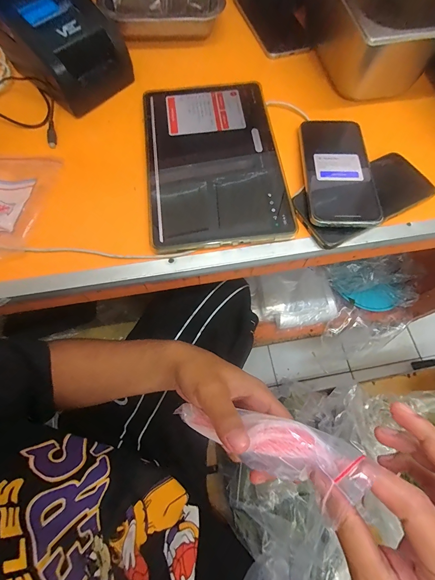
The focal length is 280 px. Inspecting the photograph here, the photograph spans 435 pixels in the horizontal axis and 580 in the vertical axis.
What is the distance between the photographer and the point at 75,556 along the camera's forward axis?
230mm

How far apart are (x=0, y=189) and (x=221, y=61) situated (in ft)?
1.233

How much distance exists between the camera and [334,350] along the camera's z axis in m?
1.031

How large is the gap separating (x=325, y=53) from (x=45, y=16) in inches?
15.19

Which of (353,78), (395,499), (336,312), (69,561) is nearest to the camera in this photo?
(395,499)

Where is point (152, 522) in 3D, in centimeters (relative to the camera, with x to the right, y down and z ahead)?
(-8.1, 28.6, 34.4)

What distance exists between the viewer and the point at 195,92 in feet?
1.290

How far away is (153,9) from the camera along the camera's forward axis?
0.407 metres

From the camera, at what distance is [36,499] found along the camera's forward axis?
21.9 cm

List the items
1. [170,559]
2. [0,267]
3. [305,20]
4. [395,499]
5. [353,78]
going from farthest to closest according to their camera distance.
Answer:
[305,20] > [353,78] > [170,559] > [0,267] > [395,499]

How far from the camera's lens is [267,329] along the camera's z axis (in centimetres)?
87.4

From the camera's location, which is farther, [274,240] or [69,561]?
[274,240]

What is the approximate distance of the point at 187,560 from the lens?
13.88 inches

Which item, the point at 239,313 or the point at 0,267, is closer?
the point at 0,267

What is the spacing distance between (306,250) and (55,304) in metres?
0.305

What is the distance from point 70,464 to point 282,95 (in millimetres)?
561

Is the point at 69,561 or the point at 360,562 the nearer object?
the point at 360,562

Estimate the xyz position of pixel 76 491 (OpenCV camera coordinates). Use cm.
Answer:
(-12.9, 18.4, 25.5)

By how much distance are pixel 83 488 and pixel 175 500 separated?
0.510 ft

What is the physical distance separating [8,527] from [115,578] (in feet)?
0.453

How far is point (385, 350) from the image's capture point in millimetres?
1150

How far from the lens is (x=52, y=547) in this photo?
21.5 centimetres

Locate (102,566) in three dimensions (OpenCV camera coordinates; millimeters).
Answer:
(-104, 250, 252)
